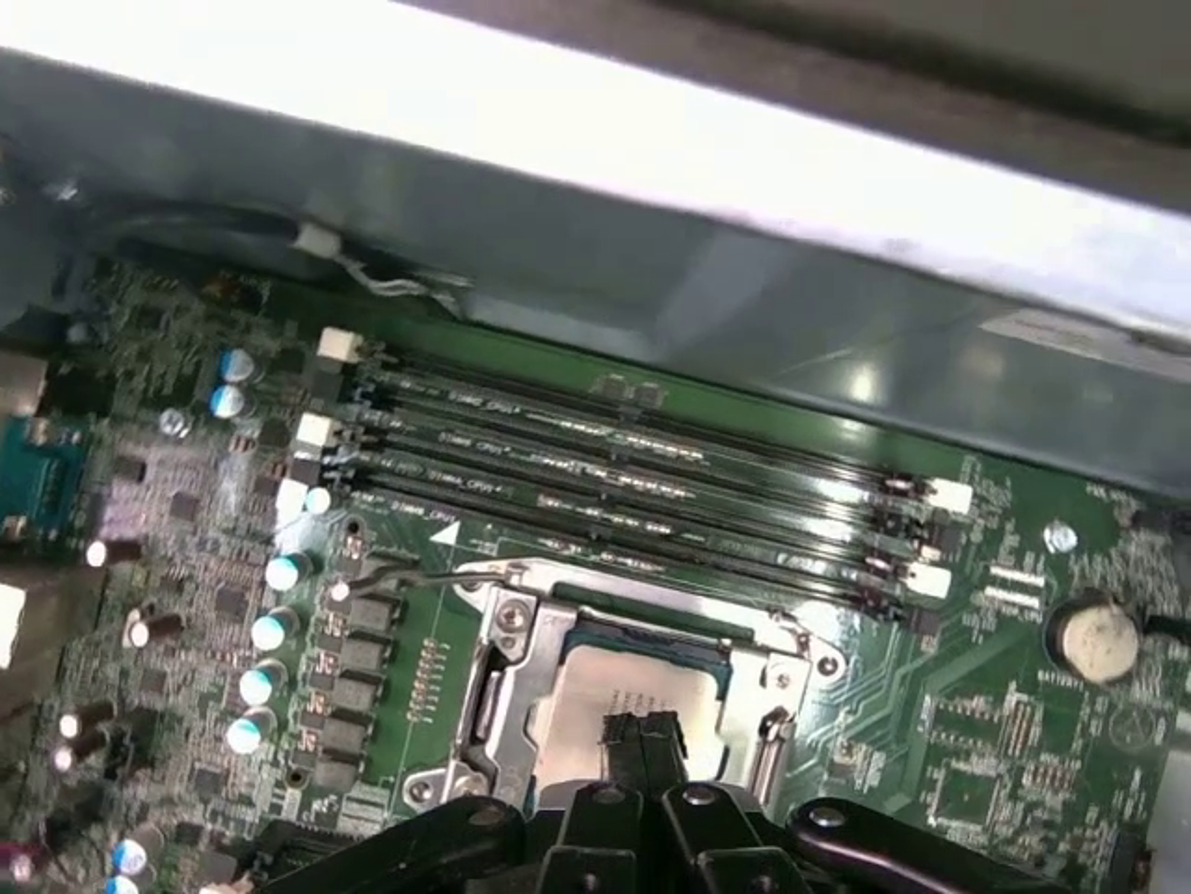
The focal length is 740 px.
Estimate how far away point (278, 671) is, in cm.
18.7
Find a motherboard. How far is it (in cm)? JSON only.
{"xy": [395, 541], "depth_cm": 18.8}
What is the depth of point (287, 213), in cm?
13.2
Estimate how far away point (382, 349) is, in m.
0.181
